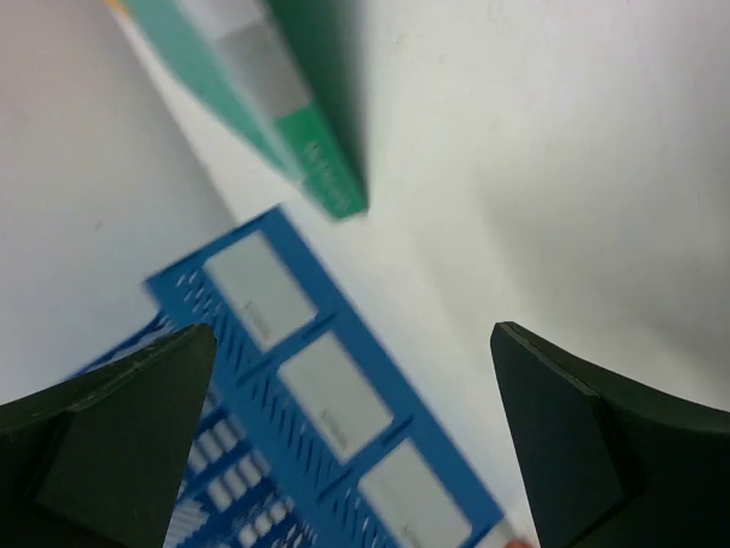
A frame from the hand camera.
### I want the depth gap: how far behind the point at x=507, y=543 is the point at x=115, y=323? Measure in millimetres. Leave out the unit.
208

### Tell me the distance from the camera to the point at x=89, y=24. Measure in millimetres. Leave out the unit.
541

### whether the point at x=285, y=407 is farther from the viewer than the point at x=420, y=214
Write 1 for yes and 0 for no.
1

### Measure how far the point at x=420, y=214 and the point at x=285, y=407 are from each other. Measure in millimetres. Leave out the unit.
193

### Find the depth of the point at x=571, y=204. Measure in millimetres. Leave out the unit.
153

